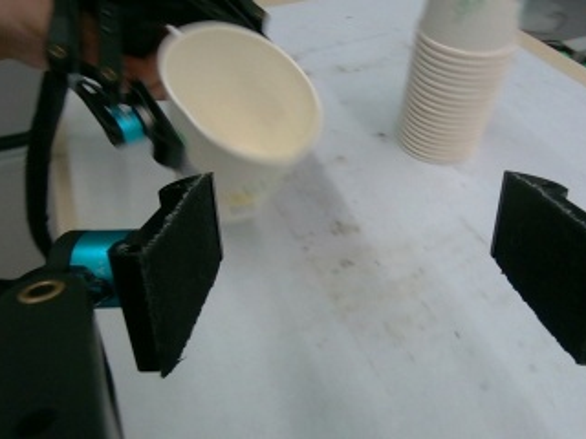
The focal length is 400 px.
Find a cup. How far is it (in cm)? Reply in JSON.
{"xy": [246, 117], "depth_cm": 19.5}
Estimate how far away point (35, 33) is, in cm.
23.2
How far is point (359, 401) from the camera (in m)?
0.216
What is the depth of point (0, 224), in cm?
109.6
